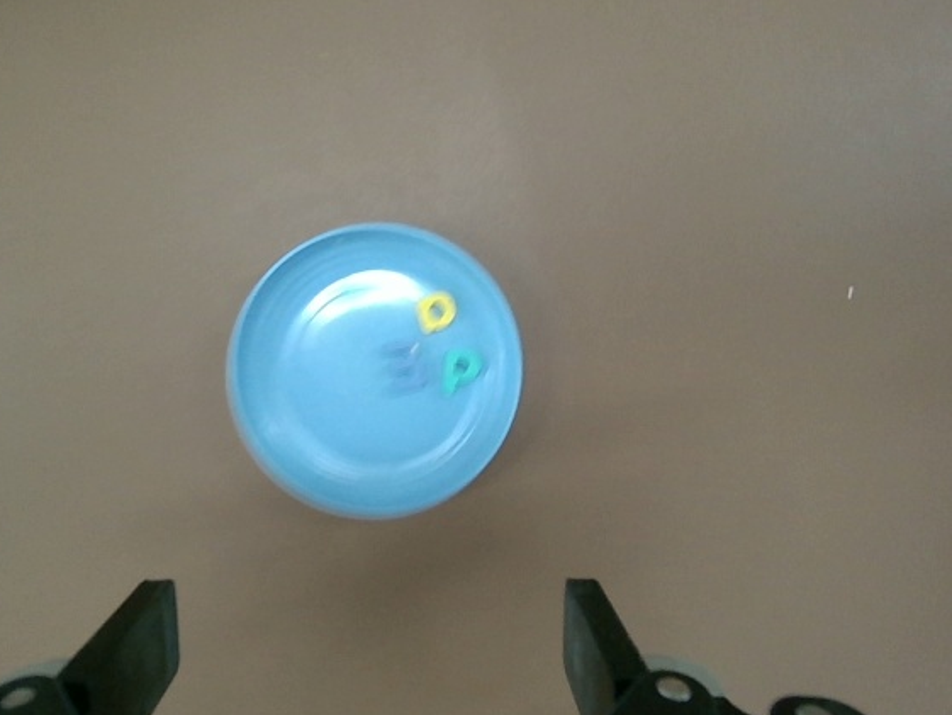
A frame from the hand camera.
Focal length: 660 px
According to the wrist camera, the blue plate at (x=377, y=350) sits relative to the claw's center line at 3.2 cm up.
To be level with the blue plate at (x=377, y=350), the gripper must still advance 30.0 cm.
